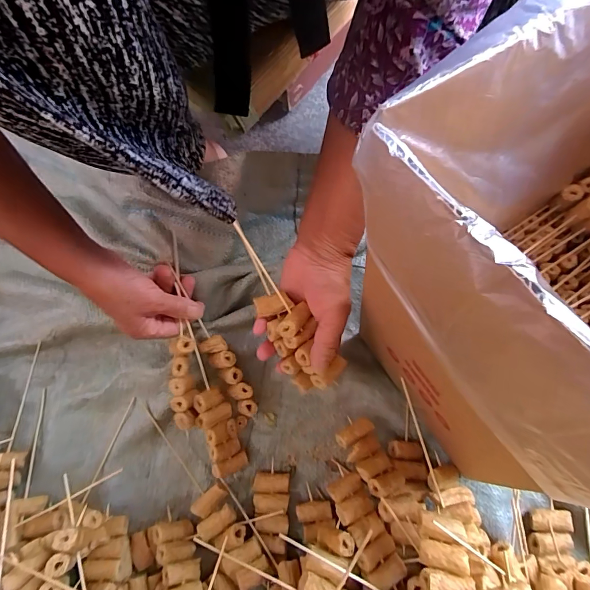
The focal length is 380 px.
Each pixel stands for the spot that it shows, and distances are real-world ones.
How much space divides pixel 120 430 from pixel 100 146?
34.4 cm

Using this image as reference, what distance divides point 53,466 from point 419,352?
1.447ft

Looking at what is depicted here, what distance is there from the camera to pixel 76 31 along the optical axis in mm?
178

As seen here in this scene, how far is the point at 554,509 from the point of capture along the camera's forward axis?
39.6 centimetres

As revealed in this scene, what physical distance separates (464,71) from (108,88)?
19.3cm

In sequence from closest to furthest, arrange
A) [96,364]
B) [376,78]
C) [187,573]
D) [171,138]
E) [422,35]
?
1. [422,35]
2. [376,78]
3. [171,138]
4. [187,573]
5. [96,364]

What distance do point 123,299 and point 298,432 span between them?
0.244 m

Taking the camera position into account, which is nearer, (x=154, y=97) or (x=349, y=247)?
(x=154, y=97)

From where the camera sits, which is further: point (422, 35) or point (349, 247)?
point (349, 247)

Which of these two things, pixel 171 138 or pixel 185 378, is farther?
pixel 185 378

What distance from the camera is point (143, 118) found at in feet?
0.888

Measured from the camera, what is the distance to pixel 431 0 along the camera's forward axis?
238 millimetres

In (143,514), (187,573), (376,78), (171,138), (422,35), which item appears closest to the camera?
(422,35)

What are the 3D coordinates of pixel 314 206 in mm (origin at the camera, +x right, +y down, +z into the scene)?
(18, -80, 342)

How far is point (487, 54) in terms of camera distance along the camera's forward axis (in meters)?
0.176

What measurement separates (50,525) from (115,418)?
0.388ft

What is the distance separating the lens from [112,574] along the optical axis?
383 mm

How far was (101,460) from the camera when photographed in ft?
1.438

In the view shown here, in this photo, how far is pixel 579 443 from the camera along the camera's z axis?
5.19 inches

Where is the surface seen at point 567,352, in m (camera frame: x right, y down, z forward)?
(0.091, 0.019, 0.125)

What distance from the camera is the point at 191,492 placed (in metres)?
0.433

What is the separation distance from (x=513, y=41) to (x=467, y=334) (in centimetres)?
14.0

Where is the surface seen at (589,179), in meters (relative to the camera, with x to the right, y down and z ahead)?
(0.319, -0.126, 0.408)
